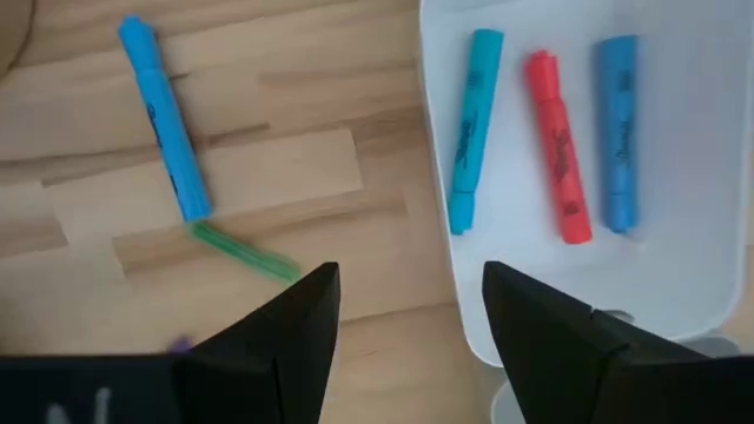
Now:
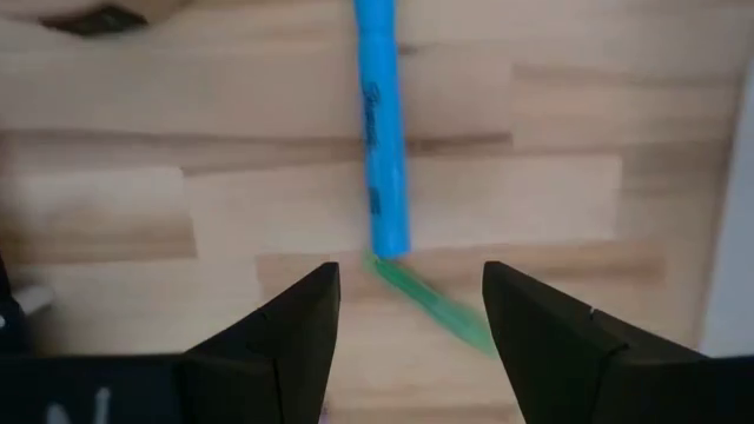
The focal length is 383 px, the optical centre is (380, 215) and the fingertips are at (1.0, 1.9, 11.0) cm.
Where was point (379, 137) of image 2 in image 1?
[163, 140]
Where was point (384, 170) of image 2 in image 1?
[173, 162]
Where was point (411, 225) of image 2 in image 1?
[210, 198]
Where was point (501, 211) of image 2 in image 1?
[276, 179]
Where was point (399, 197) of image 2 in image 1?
[190, 179]
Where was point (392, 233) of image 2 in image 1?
[188, 206]
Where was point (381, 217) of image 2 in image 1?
[178, 195]
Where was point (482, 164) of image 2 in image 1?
[254, 147]
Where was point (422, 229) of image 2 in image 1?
[222, 199]
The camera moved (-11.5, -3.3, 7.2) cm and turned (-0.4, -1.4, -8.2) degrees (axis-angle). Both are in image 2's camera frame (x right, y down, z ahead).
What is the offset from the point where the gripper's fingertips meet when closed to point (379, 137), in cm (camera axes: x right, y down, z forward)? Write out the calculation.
Same point in image 1: (163, 140)
Lens distortion: small
Without the rotation = (163, 140) rotated by (0.4, 1.4, 8.2) degrees = (188, 109)
Shift in x = 188 - 379 = -191 px
Pixels from centre = 188 - 380 = -192 px
Depth = (focal length × move right - pixels from centre × move ahead) / shift = (383 × (-11.5) - (-192) × 7.2) / (-191) = (-4404.5 - (-1382.4)) / (-191) = -3022.1 / (-191) = 15.8 cm
Right of the camera = (x - centre x) × depth / focal length = (379 - 380) × 15.8 / 383 = 0.0 cm
Down from the camera = (y - centre y) × depth / focal length = (137 - 215) × 15.8 / 383 = -3.2 cm
From the fingertips = (right, down, depth) - fingertips = (0.0, -3.2, 15.8) - (1.0, 1.9, 11.0) = (-1.0, -5.1, 4.8) cm
Would the fingertips close on that exact spot? no
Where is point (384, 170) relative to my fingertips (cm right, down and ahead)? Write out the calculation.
Same point in image 1: (173, 162)
Lens distortion: small
Without the rotation = (173, 162) rotated by (0.4, 1.4, 8.2) degrees = (194, 132)
Shift in x = 194 - 384 = -190 px
Pixels from centre = 194 - 380 = -186 px
Depth = (focal length × move right - pixels from centre × move ahead) / shift = (383 × (-11.5) - (-186) × 7.2) / (-190) = (-4404.5 - (-1339.2)) / (-190) = -3065.3 / (-190) = 16.1 cm
Right of the camera = (x - centre x) × depth / focal length = (384 - 380) × 16.1 / 383 = 0.2 cm
Down from the camera = (y - centre y) × depth / focal length = (170 - 215) × 16.1 / 383 = -1.9 cm
From the fingertips = (right, down, depth) - fingertips = (0.2, -1.9, 16.1) - (1.0, 1.9, 11.0) = (-0.8, -3.8, 5.1) cm
Would the fingertips close on that exact spot? no
